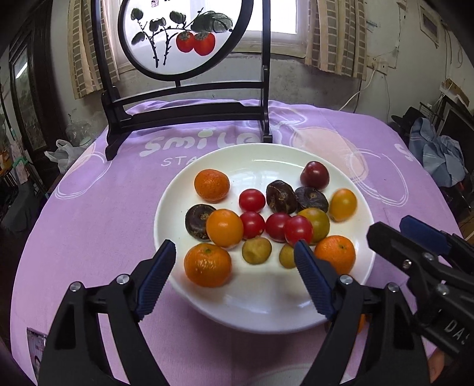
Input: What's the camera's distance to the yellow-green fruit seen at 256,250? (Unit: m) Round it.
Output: The camera is 0.16 m from the yellow-green fruit seen at 256,250.
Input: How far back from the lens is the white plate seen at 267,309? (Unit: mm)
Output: About 141 mm from the camera.
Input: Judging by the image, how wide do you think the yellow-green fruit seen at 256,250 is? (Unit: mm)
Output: About 30 mm across.
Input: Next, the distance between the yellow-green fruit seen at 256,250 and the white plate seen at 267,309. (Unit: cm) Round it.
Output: It comes to 6 cm.
